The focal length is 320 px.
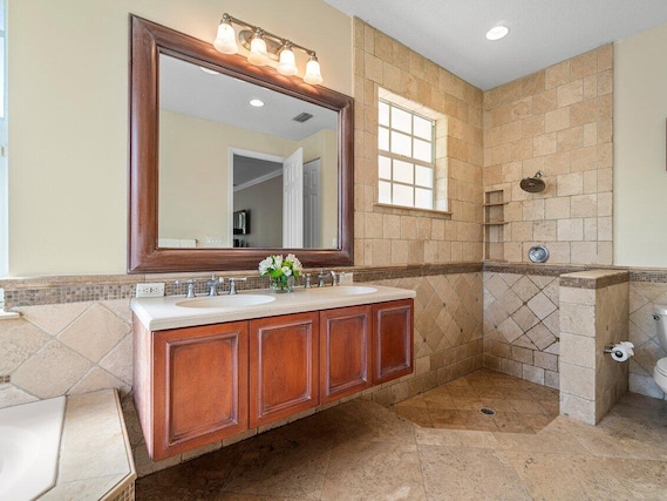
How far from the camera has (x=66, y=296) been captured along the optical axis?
4.74ft

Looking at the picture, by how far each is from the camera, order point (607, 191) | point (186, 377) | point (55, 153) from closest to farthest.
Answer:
point (186, 377)
point (55, 153)
point (607, 191)

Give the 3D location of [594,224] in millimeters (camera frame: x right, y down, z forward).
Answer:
(2160, -214, 2566)

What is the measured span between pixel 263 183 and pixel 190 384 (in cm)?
117

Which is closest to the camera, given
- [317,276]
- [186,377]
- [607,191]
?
[186,377]

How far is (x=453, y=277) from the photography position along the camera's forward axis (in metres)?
2.96

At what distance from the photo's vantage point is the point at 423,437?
1918mm

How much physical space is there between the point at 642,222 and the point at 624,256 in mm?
282

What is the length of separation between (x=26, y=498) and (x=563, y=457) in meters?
2.27

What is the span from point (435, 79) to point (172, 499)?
3374mm

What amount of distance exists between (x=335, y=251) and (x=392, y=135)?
3.89ft

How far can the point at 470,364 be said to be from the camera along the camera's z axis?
3.11m

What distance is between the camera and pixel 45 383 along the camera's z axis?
1.40 m

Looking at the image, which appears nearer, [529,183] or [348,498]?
[348,498]

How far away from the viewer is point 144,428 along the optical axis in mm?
1262

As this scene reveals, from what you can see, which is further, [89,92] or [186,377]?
[89,92]

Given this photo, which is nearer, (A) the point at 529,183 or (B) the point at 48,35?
(B) the point at 48,35

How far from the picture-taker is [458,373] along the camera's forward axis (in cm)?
298

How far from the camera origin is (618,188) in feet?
8.08

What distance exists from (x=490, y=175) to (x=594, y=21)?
1359 mm

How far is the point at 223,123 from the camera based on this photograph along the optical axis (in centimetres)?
183

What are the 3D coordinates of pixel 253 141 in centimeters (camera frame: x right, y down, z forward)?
(-47, -65, 195)

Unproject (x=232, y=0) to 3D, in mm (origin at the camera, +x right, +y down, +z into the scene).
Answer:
(-552, -1378, 1811)
